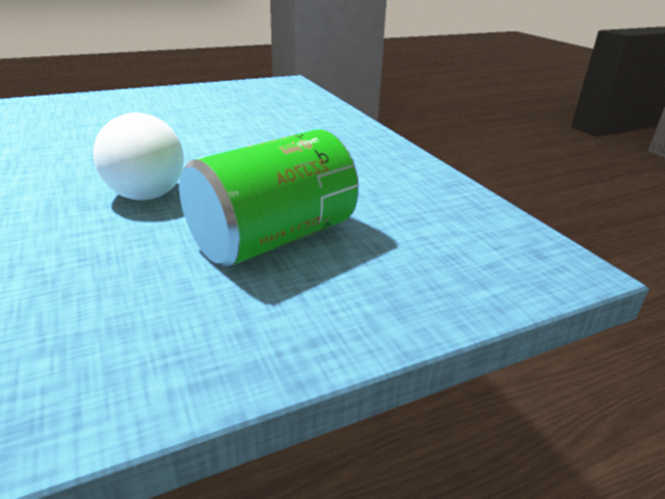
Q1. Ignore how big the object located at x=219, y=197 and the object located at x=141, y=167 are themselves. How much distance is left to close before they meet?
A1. 0.054 meters.

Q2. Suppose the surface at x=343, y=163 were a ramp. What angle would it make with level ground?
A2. 52°.

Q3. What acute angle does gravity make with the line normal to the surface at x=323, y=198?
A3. 81°.

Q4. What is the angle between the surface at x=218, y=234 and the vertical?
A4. 0°.

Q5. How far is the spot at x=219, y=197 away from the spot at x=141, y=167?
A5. 0.120 meters.

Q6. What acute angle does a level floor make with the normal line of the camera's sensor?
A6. 32°.

